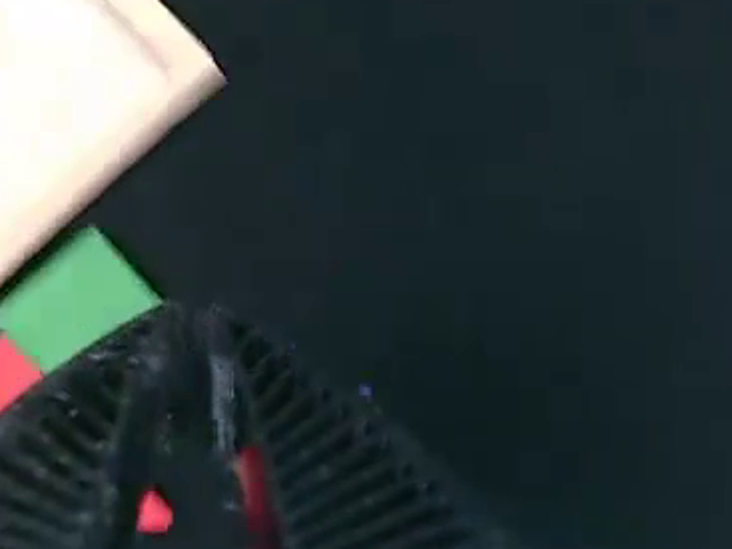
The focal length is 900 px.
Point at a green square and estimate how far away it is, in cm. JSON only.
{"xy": [76, 296], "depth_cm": 23.7}
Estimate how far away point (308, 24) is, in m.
0.26
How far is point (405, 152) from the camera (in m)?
0.27
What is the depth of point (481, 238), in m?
0.28
